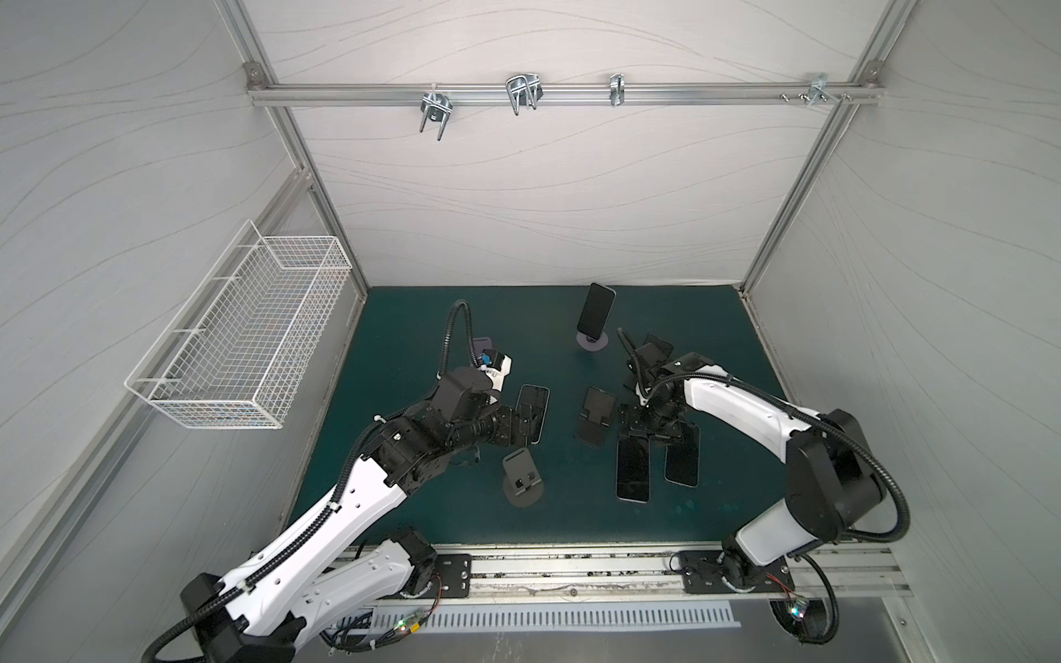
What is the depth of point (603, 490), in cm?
85.0
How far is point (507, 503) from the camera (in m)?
0.840
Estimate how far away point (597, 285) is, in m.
1.005
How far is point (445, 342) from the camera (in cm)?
51.7
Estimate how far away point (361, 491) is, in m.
0.455
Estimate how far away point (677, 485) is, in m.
0.865
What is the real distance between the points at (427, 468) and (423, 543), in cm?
28.9
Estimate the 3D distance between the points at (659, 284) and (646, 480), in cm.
63.9
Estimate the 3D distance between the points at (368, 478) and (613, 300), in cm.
69.2
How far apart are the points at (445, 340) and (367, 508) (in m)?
0.208
